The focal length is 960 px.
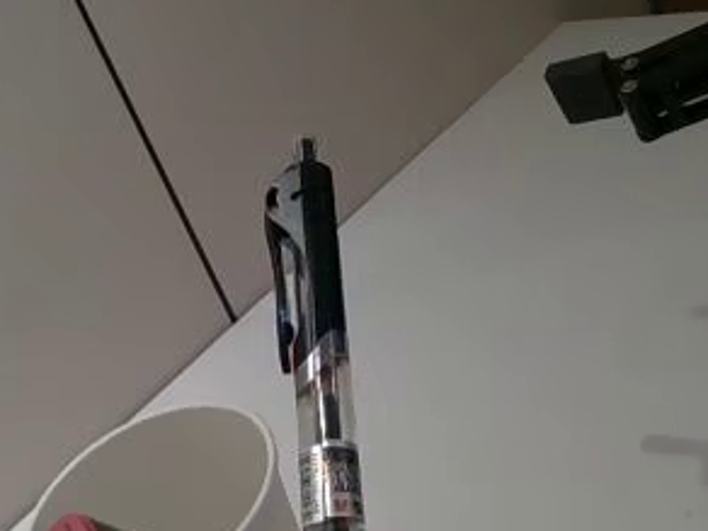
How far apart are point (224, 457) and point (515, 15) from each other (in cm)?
55.3

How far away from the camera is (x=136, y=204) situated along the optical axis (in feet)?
1.750

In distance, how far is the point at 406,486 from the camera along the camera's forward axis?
0.427 metres

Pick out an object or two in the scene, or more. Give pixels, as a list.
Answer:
- printed band [333,488]

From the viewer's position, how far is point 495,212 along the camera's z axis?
0.607 metres

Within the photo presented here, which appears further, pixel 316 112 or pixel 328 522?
pixel 316 112

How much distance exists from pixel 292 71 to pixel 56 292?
0.692 ft

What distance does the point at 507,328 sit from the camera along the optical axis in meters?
0.507

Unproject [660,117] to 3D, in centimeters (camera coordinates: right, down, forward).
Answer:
(8.4, -4.1, 26.9)

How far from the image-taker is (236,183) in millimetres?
585

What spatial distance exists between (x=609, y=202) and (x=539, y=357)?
149 mm

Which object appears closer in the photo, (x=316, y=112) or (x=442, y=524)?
(x=442, y=524)

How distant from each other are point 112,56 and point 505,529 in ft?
1.031

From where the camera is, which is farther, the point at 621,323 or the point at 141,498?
the point at 621,323

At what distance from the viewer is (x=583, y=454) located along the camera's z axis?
0.420m

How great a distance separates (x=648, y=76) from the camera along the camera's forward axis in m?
0.264

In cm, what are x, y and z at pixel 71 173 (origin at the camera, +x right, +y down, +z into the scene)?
(-15.0, -4.9, 49.9)

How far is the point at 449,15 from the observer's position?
720mm
